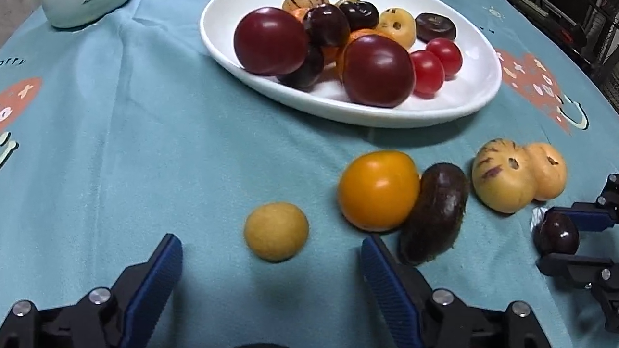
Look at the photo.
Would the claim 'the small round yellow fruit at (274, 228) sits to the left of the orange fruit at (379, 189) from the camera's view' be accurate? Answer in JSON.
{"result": "yes"}
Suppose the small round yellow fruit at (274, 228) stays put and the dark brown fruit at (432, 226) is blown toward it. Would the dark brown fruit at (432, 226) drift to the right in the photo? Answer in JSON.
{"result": "no"}
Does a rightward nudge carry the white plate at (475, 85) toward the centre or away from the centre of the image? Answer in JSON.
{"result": "away from the centre"}
